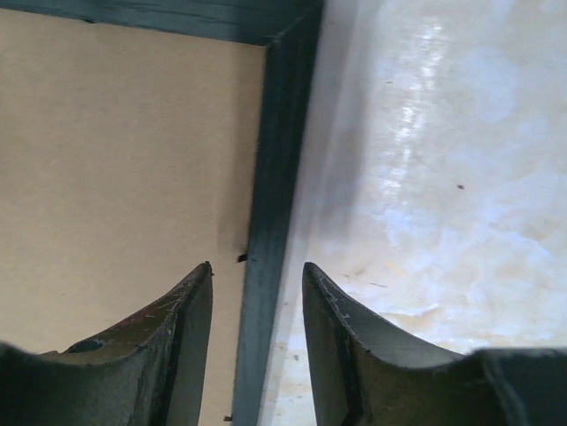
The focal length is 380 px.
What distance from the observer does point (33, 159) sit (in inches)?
5.88

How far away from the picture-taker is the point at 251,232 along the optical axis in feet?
0.517

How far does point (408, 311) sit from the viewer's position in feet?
0.595

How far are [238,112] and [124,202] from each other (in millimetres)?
64

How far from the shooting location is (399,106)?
0.131 meters

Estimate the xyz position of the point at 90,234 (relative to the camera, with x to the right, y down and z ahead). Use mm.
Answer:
(-86, 10, 167)

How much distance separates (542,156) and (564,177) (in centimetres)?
1.2

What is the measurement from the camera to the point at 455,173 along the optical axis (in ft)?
0.466

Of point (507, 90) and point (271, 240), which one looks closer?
point (507, 90)

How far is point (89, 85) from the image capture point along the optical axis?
0.131 meters

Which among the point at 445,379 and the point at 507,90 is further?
the point at 507,90

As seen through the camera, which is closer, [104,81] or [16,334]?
[104,81]

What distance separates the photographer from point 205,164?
14.2 cm

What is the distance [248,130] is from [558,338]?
0.170m

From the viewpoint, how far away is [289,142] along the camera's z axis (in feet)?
0.447

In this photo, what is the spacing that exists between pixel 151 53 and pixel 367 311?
103 millimetres

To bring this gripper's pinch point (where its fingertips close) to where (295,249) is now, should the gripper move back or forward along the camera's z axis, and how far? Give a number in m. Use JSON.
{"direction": "forward", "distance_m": 0.022}

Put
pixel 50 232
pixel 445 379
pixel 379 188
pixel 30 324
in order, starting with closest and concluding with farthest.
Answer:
pixel 445 379 < pixel 379 188 < pixel 50 232 < pixel 30 324

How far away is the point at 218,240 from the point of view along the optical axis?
161mm

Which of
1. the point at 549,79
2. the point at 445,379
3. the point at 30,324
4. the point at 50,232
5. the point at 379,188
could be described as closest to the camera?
the point at 445,379

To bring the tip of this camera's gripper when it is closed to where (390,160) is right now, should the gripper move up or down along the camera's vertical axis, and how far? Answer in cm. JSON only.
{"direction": "up", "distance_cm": 4.1}

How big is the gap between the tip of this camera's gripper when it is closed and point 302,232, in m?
0.027

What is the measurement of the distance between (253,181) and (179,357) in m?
0.076

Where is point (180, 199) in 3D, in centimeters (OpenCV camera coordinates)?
(-4.1, -0.5, 15.2)

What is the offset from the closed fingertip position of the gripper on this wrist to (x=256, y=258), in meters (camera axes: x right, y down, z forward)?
(-0.002, -0.002, 0.017)

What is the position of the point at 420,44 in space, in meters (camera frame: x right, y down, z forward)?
(0.042, -0.052, 0.121)

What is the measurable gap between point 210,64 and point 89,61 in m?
0.042
